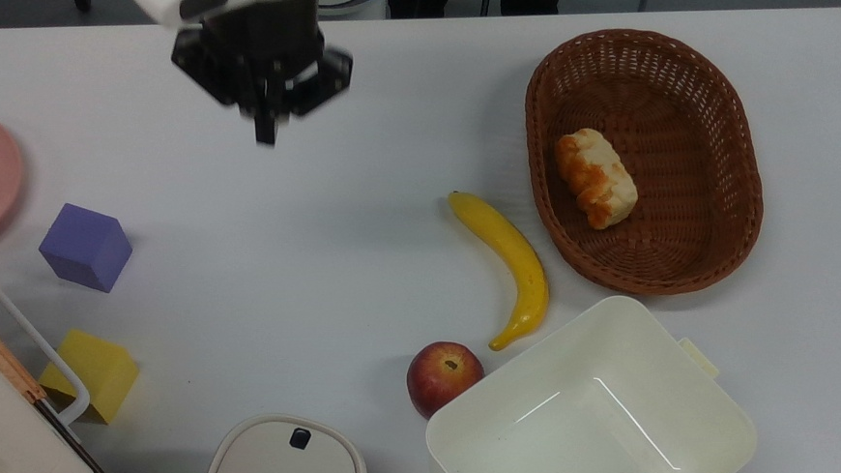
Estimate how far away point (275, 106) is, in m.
0.633
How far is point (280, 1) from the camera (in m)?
0.515
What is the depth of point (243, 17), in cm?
52.3
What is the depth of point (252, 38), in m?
0.537
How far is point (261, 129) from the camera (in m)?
0.663
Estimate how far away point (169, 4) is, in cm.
46.4
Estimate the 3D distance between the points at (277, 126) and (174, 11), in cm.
19.4
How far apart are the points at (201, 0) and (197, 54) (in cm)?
12.8
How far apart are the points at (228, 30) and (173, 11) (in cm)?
6.8
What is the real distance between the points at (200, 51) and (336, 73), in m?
0.096
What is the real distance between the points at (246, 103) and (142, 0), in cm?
16.7
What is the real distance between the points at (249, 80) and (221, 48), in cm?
2.9
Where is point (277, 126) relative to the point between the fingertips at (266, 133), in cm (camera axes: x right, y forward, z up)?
1.2, -2.1, 0.1
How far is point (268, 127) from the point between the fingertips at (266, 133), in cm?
2.6
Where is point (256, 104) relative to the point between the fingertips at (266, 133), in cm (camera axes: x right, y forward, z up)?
0.0, -5.0, 0.9
